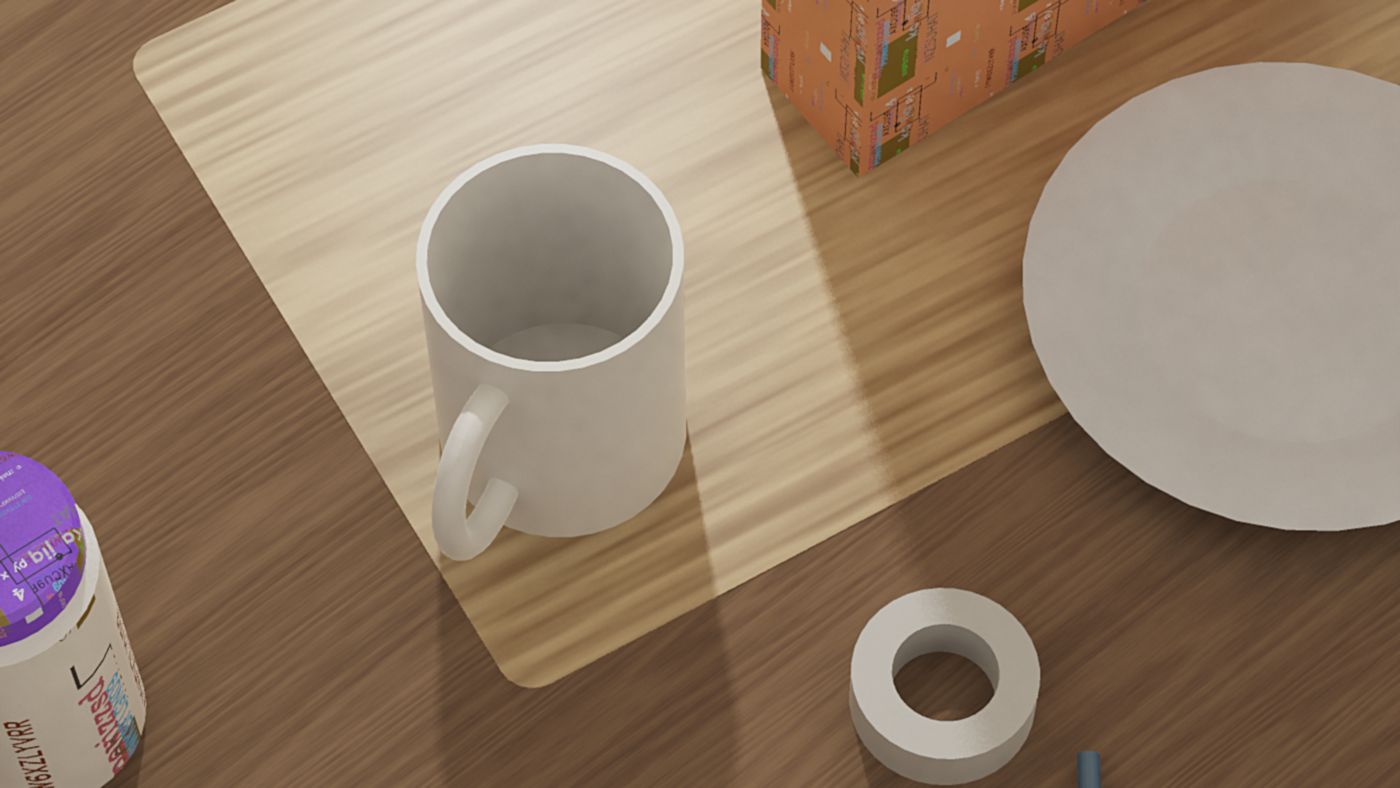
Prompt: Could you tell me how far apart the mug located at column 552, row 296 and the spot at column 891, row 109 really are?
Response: Roughly 12.5 centimetres.

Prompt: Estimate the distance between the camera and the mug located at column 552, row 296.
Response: Roughly 115.1 centimetres.

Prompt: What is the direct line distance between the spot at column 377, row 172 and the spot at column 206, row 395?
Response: Roughly 9.7 centimetres.

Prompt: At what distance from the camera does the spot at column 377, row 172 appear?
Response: Roughly 119.9 centimetres.

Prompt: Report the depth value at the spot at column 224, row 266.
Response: Roughly 118.2 centimetres.

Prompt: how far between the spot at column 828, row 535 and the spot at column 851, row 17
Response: Roughly 15.9 centimetres.

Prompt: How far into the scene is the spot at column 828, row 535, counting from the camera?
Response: Roughly 113.2 centimetres.

